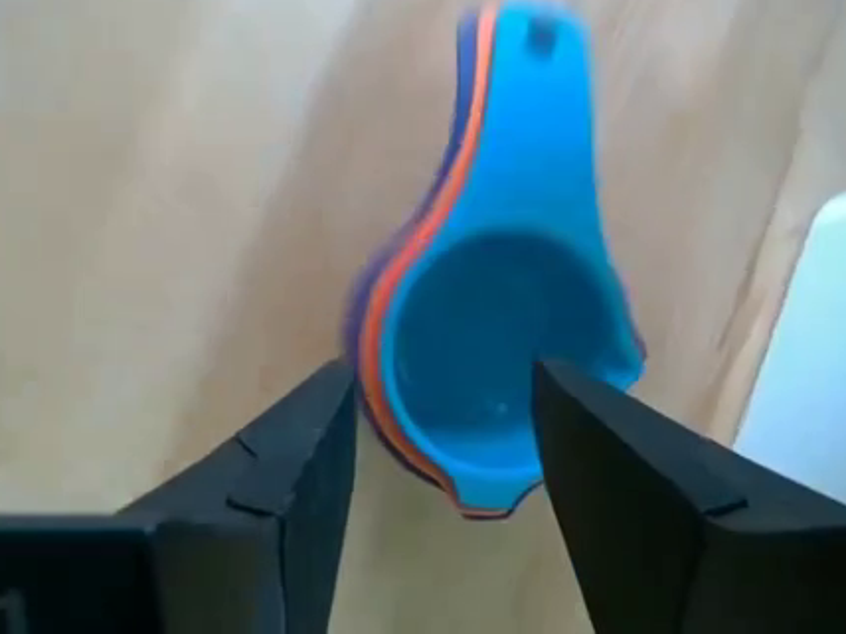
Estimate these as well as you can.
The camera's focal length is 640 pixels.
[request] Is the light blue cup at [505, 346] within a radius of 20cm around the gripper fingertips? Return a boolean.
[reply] True
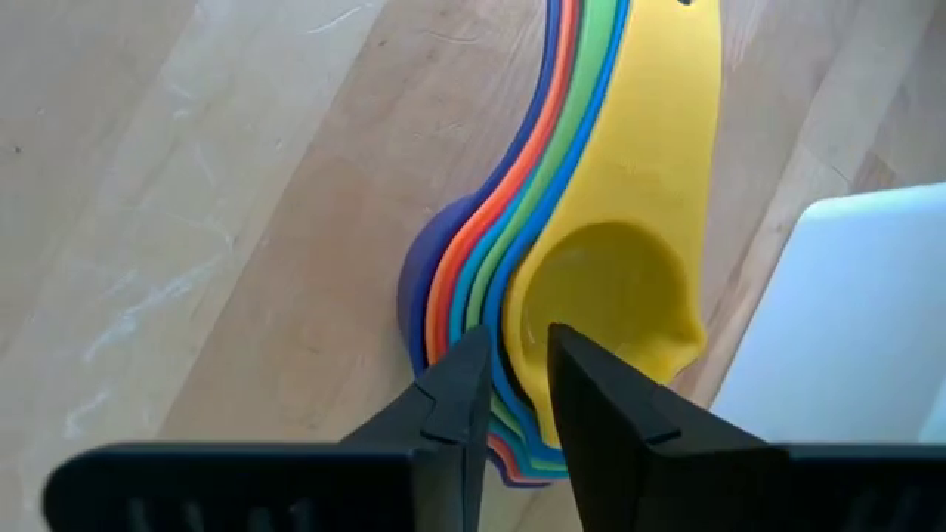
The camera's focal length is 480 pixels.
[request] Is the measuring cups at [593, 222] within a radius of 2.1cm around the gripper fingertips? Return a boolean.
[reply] False
